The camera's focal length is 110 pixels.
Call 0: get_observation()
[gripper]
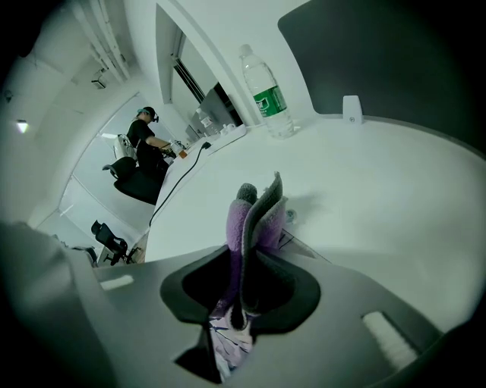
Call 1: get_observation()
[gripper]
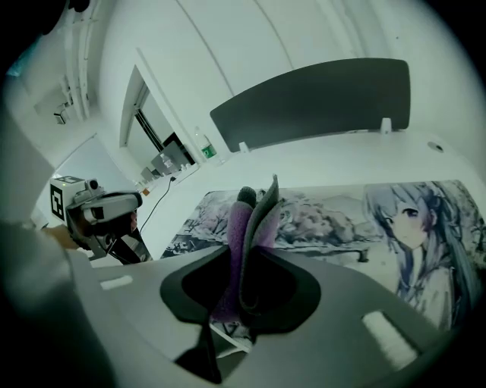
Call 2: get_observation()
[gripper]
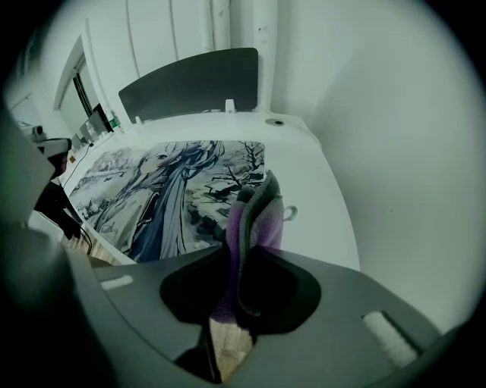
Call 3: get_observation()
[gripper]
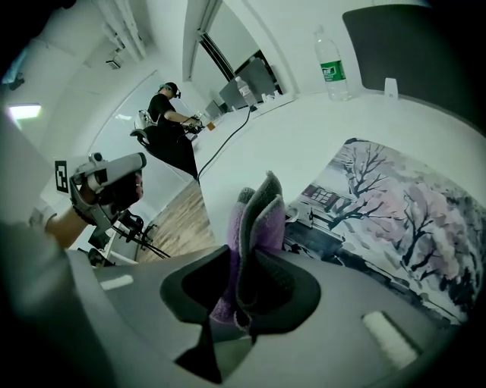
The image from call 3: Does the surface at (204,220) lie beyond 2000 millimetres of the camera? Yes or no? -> No.
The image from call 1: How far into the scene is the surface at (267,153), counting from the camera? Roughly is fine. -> 456 millimetres.
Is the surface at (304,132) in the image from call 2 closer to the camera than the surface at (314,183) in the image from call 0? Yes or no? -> No.
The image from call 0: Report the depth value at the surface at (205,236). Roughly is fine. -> 176 millimetres.
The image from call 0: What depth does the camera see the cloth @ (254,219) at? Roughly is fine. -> 100 millimetres.
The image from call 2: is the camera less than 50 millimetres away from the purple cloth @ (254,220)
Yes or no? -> No.
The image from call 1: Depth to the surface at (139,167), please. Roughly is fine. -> 2004 millimetres.
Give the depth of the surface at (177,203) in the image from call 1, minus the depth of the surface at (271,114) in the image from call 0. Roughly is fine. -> 264 millimetres.
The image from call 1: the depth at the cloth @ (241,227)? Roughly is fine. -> 100 millimetres.
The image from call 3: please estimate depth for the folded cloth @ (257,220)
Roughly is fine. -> 107 millimetres.
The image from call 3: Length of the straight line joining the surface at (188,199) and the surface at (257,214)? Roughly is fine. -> 2379 millimetres.
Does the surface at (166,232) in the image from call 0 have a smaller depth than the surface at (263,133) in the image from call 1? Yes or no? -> Yes.
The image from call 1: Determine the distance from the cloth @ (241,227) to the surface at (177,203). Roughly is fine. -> 490 millimetres.
